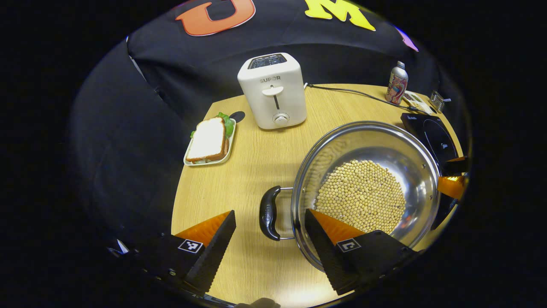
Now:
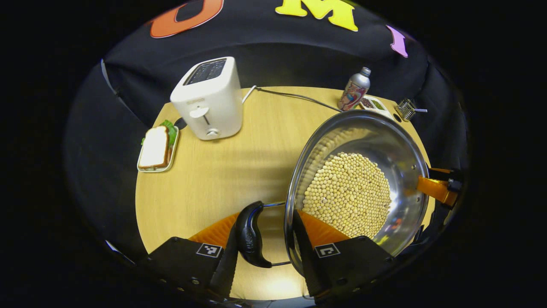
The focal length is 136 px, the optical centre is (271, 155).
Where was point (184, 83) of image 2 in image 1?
[248, 67]
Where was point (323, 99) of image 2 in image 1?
[372, 94]
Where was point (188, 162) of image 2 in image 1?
[249, 153]
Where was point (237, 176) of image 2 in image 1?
hidden
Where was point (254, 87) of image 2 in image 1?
[307, 84]
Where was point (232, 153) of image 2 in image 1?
[302, 141]
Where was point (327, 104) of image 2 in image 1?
[377, 97]
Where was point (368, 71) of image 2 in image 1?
[403, 64]
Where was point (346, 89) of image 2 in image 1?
[391, 82]
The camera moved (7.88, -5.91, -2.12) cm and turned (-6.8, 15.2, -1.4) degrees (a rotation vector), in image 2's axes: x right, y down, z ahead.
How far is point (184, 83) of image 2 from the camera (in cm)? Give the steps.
Same point in image 1: (248, 67)
Lens distortion: too large to triangulate
Estimated depth ≈ 19.8 cm
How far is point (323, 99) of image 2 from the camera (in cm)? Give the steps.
Same point in image 1: (372, 94)
Lens distortion: too large to triangulate
Estimated depth ≈ 38.7 cm
